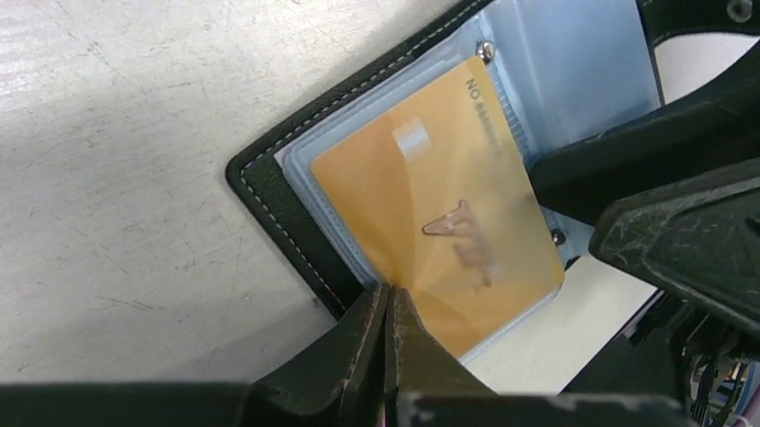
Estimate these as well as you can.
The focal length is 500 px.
To bring the card holder at (x=572, y=69) to the horizontal middle of the image, push it to the left.
Horizontal move in the image needed to bring the card holder at (x=572, y=69) to the tan credit card: left.
In this shot, the vertical image direction of the card holder at (x=572, y=69) with respect to the tan credit card is up.
